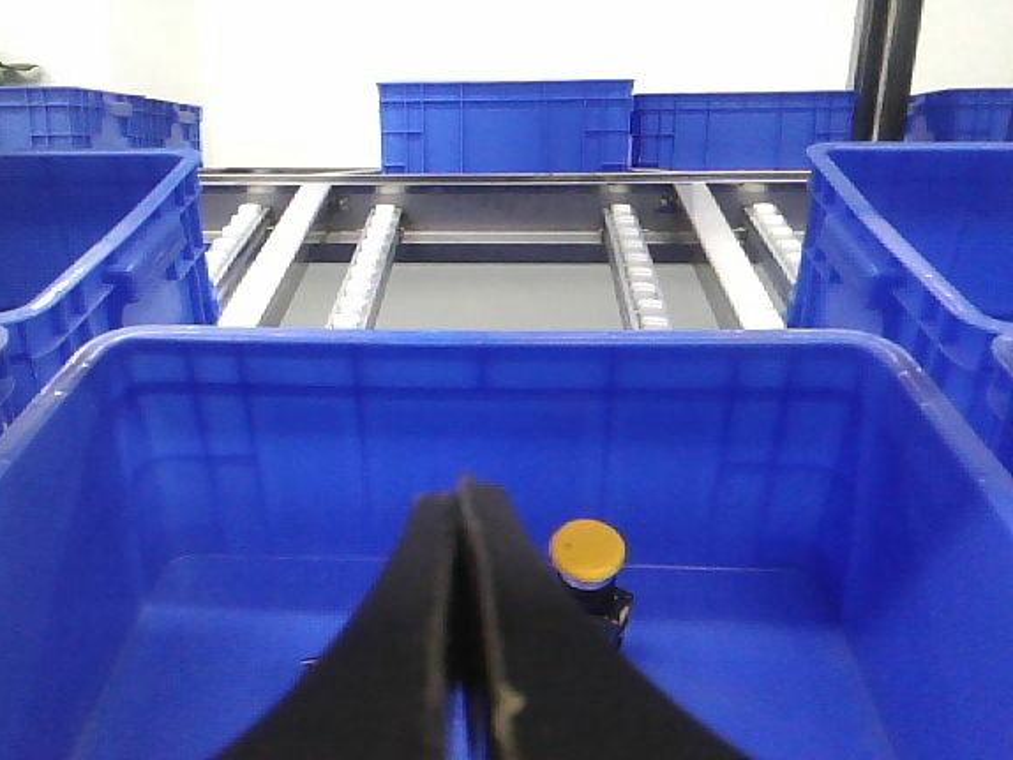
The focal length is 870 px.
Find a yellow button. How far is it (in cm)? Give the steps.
Position in the image: (586, 547)
Edges: (550, 541), (624, 559)
Size in the image = √((624 − 550)² + (559 − 541)²) = 76 px
Actual size ≈ 3.7 cm
Depth = focal length × actual size ÷ size in the image = 870 × 3.7 ÷ 76 = 42.4 cm
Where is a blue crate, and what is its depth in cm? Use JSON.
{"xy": [179, 522], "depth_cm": 53.4}
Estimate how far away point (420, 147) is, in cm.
148.4
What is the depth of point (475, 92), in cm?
145.6
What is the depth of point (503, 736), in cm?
6.5
